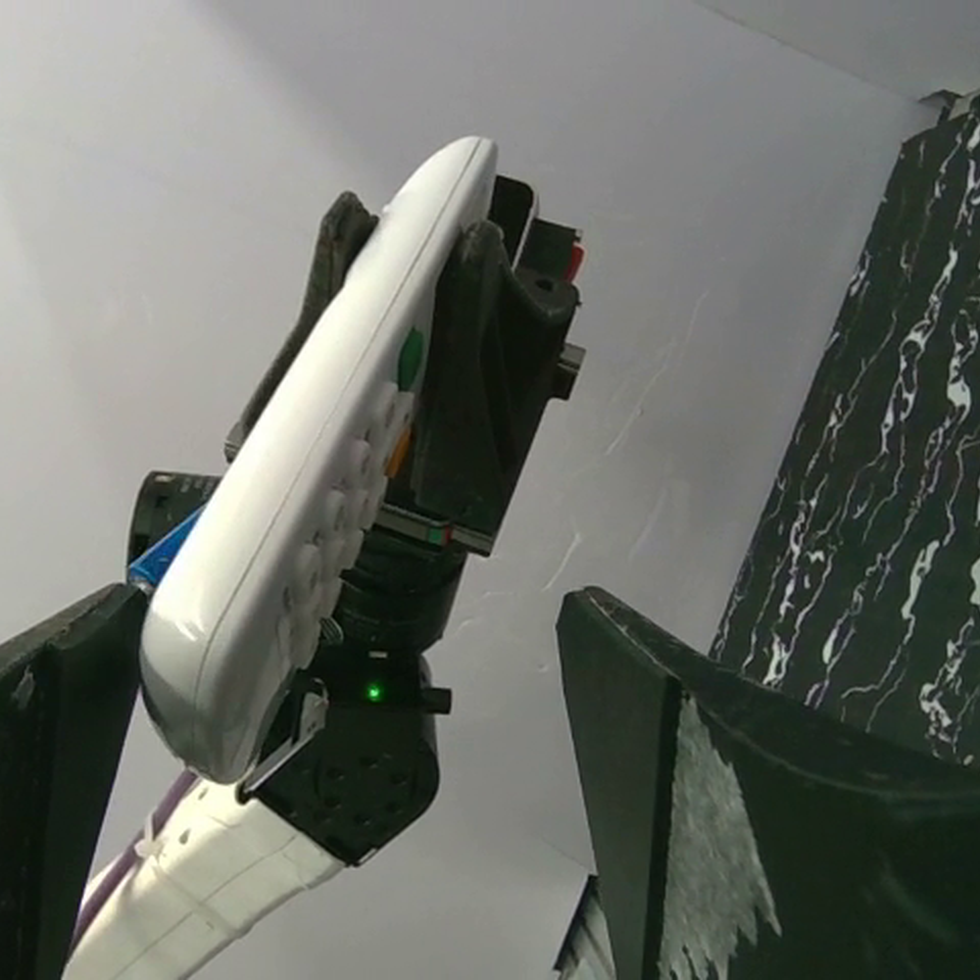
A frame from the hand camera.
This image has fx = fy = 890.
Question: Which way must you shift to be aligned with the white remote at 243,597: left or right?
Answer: Left for the white remote at 243,597.

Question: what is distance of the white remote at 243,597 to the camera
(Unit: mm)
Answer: I'd say 122 millimetres.

